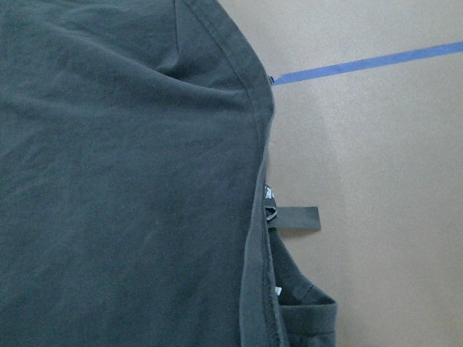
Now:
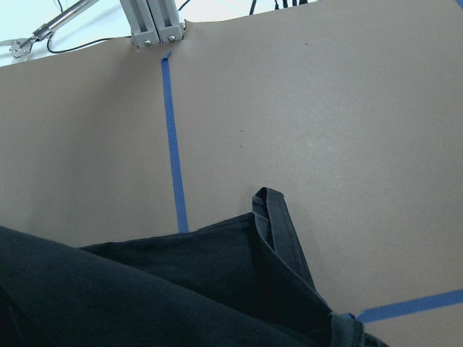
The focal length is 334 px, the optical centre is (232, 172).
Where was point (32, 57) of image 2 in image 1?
out of view
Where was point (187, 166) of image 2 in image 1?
out of view
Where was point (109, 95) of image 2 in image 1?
out of view
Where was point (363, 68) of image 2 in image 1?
out of view
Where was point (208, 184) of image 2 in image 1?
out of view
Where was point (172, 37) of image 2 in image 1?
out of view
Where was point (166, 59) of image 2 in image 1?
out of view
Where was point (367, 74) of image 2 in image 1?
out of view
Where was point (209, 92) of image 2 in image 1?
out of view
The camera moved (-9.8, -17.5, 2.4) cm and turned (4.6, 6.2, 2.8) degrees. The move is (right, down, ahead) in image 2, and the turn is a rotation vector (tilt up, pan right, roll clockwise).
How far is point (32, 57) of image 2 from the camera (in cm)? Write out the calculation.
In image 1: out of view, so can't triangulate
Depth ≈ 62.6 cm
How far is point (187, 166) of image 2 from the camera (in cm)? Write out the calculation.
In image 1: out of view, so can't triangulate
Depth ≈ 35.8 cm
